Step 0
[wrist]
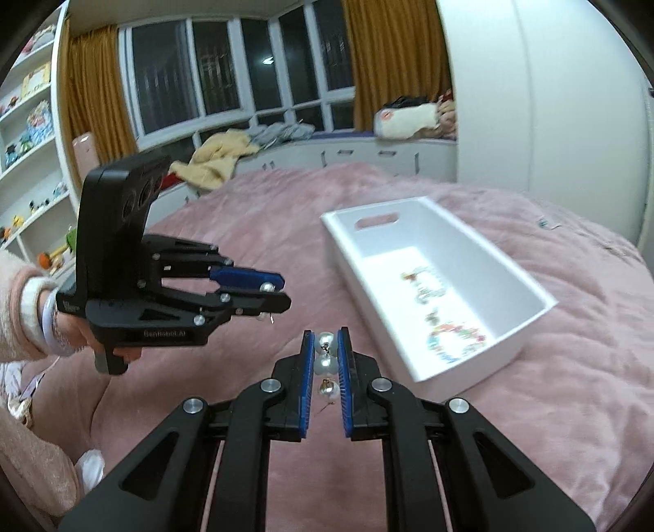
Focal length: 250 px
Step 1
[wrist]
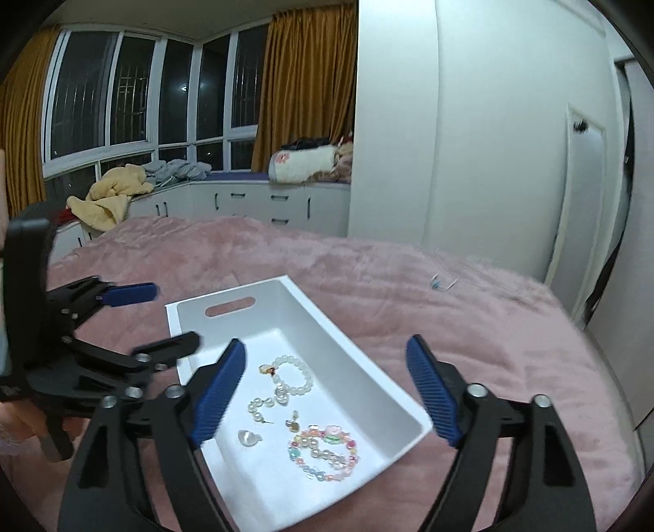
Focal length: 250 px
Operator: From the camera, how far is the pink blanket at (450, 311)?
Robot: 43.9 cm
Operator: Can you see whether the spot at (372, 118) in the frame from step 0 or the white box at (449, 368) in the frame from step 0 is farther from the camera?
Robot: the spot at (372, 118) in the frame from step 0
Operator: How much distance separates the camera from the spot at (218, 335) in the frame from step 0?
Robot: 32.4 cm
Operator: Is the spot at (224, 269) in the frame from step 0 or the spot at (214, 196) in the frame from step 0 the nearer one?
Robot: the spot at (224, 269) in the frame from step 0
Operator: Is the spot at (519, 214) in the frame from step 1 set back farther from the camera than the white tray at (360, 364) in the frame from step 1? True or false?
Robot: true
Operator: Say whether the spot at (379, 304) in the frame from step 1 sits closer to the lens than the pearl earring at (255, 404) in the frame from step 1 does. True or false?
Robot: false
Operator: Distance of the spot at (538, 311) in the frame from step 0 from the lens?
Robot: 19.5 cm
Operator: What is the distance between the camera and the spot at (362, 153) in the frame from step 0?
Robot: 170.8 cm
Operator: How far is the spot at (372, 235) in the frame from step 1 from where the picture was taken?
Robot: 126.0 cm
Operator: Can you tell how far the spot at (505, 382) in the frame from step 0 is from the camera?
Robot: 21.0 cm
